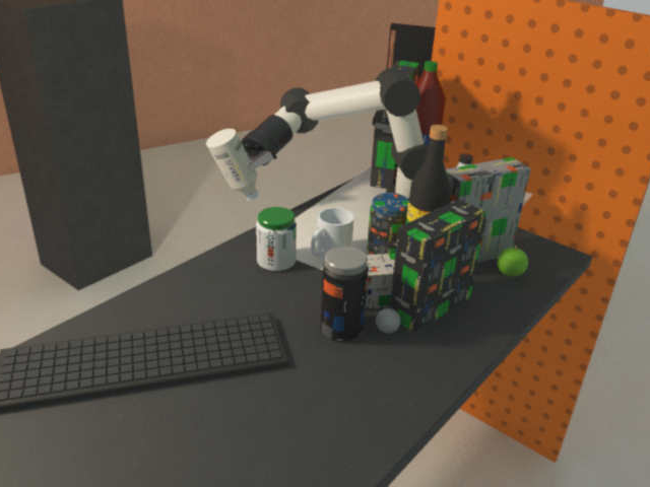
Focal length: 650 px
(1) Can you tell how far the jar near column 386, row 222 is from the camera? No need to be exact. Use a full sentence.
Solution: From the viewpoint of this photo, the jar near column 386, row 222 is 1.3 m away.
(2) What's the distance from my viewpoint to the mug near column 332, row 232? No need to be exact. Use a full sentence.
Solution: In this image, the depth of the mug near column 332, row 232 is roughly 1.3 m.
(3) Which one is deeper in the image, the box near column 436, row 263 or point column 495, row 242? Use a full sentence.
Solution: Of the two, point column 495, row 242 and the box near column 436, row 263, the farther is point column 495, row 242.
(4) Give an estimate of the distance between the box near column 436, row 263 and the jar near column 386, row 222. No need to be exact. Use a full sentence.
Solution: The segment joining the box near column 436, row 263 and the jar near column 386, row 222 has a length of 0.2 m.
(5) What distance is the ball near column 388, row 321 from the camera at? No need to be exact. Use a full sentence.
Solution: The ball near column 388, row 321 is at a depth of 1.1 m.
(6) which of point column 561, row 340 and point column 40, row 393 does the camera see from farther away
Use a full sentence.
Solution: When point column 561, row 340 and point column 40, row 393 are compared by camera distance, the farther is point column 561, row 340.
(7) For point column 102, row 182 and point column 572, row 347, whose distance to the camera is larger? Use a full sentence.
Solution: From the camera's viewpoint, the farther of point column 102, row 182 and point column 572, row 347 is point column 102, row 182.
